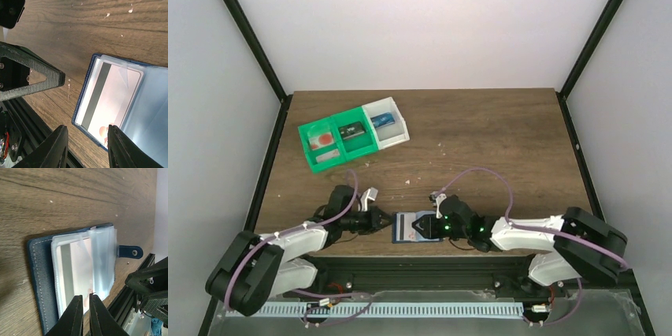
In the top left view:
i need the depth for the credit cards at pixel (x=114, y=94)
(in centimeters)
14.9 cm.
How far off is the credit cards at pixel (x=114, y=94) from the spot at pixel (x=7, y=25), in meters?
0.152 m.
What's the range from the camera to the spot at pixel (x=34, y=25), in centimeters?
34.6 cm.
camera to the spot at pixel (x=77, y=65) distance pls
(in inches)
8.3 in.
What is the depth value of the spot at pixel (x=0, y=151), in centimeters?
31.3 cm.
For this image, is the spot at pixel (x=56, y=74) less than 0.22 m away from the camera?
Yes.
